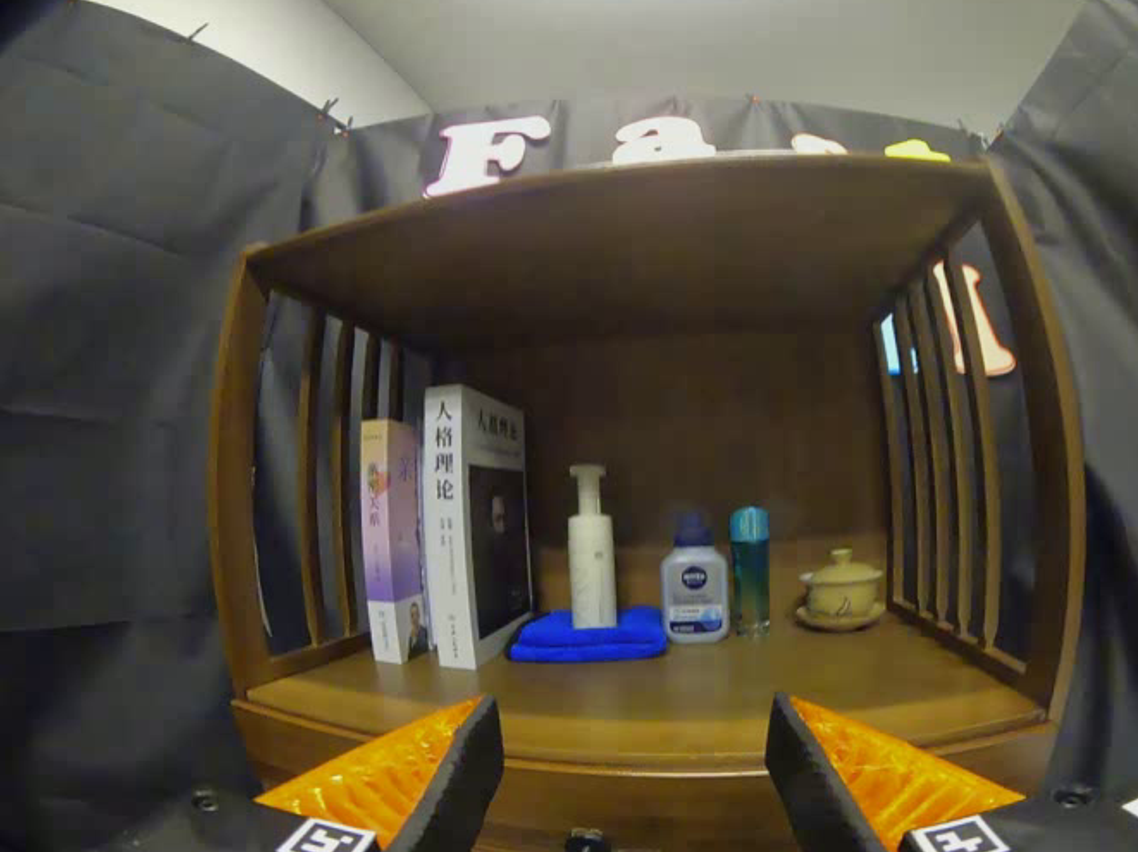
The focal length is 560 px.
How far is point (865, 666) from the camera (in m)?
0.393
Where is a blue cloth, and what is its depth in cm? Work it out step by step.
Pixel: (551, 641)
Opposite edges: (518, 638), (664, 631)
Span in the image = sqrt((664 - 518)^2 + (638 - 631)^2) = 146 px
Actual span ≈ 12.7 cm
Depth = focal length * actual span / span in the image = 560 * 12.7 / 146 = 48.7 cm
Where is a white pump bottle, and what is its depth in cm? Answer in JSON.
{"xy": [589, 524], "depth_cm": 52.8}
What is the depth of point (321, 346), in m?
0.437
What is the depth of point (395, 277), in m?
0.414
